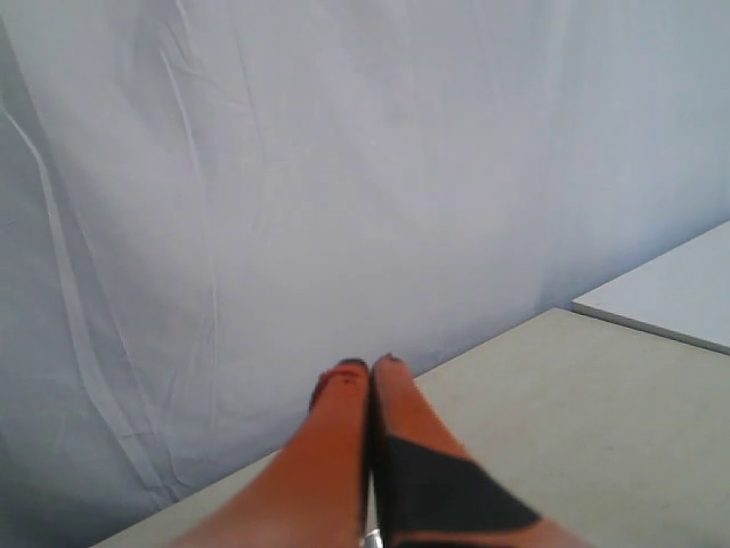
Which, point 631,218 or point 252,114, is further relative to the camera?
point 631,218

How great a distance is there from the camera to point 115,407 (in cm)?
71.1

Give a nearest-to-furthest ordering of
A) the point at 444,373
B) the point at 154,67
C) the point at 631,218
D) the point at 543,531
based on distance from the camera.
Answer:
1. the point at 543,531
2. the point at 154,67
3. the point at 444,373
4. the point at 631,218

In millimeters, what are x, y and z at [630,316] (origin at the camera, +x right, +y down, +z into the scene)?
(465, 119, 985)

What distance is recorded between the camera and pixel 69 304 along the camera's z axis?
647mm

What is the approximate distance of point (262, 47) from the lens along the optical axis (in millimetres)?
688

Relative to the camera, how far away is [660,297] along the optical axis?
1042 mm

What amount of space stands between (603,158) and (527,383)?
490mm

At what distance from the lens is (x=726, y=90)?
1.252 metres

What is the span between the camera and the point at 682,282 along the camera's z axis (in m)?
1.085

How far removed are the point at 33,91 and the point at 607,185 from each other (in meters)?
0.978

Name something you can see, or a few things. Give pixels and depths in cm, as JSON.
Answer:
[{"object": "white board", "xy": [673, 292], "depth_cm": 104.9}]

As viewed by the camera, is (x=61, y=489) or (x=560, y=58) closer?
(x=61, y=489)

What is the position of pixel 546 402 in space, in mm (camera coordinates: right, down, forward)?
(261, 219, 802)

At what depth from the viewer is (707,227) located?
1358mm

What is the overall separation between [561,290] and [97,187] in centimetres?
85.6

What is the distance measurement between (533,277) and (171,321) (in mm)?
664

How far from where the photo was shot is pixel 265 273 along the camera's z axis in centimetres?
77.1
